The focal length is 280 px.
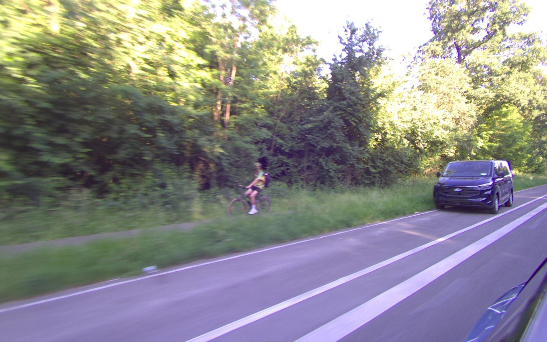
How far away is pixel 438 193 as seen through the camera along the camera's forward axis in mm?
10908

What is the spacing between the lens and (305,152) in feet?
52.3

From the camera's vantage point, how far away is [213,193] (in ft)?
36.8

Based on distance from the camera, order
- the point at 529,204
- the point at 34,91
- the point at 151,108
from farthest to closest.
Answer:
the point at 529,204 → the point at 151,108 → the point at 34,91

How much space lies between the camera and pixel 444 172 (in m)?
11.5

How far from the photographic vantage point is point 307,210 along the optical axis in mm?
8086

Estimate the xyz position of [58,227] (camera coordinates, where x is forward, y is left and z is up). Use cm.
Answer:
(677, 505, -138)

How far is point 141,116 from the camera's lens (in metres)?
7.95

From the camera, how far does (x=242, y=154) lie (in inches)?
498

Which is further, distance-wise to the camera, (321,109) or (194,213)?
(321,109)

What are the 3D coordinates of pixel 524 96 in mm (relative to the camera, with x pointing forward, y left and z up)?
(26538, -23860, 6415)

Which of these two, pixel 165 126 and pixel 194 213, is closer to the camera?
pixel 194 213

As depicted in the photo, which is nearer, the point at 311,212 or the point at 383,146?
the point at 311,212

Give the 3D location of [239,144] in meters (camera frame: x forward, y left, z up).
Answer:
(11.55, 1.25, 0.91)

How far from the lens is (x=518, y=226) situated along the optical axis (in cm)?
758

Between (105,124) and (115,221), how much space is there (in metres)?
2.68

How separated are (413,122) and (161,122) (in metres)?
17.8

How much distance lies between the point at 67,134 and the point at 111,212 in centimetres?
236

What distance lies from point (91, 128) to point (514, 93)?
34.8m

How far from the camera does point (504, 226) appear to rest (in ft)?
25.0

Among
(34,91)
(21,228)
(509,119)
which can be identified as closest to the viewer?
(21,228)

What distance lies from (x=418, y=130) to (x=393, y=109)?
3.42 metres

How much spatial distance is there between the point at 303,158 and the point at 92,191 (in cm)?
1029
